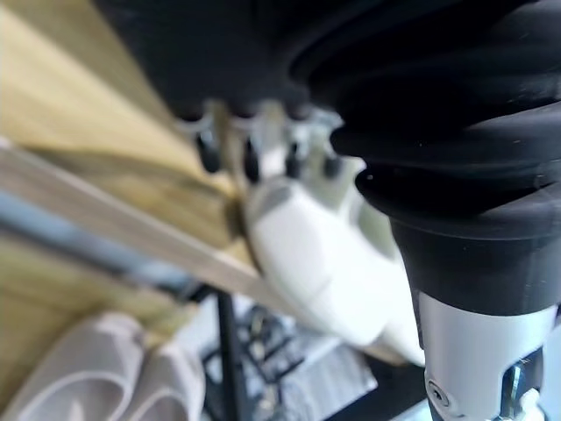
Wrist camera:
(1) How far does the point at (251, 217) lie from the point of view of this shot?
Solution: ~0.197 m
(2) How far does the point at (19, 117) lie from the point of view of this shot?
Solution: ~0.130 m
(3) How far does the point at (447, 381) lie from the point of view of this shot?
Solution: ~0.111 m
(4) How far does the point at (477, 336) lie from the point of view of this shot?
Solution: ~0.093 m
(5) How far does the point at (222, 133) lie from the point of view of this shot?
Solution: ~0.187 m
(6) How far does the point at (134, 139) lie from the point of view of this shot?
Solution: ~0.166 m
